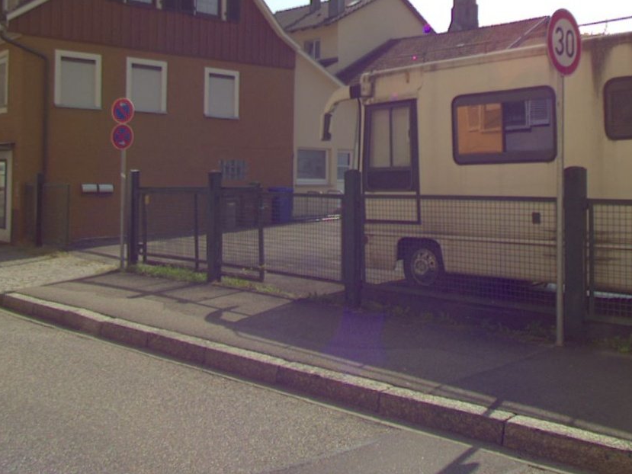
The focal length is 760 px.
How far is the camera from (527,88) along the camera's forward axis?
8.29 m

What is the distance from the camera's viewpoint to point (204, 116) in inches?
862

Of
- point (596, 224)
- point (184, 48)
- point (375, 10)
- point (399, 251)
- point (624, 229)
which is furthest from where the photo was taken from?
point (375, 10)

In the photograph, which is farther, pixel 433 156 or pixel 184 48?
pixel 184 48

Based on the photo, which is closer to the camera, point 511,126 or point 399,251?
point 511,126

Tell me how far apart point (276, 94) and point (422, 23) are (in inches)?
819

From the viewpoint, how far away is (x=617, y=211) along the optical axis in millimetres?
7570

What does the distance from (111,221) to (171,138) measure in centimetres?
277

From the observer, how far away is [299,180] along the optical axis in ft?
81.3

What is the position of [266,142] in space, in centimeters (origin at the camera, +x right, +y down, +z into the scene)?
(-152, -282, 2339)

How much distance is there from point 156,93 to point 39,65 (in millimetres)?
3232

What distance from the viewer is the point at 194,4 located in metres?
21.4

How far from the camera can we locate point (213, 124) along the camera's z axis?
22.1 m

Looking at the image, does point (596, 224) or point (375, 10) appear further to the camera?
point (375, 10)

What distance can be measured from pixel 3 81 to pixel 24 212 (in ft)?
11.1

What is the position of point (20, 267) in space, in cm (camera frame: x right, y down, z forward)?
(-560, 54, 1489)

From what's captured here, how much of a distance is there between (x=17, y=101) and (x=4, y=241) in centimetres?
342

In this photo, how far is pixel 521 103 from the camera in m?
8.47

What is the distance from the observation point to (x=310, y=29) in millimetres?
38668

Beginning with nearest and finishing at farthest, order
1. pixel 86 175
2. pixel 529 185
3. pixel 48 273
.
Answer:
1. pixel 529 185
2. pixel 48 273
3. pixel 86 175

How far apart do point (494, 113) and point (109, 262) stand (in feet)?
28.2

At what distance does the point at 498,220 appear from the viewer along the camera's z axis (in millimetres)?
8758

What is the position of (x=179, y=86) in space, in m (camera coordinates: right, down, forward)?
(-3.83, -4.13, 21.31)
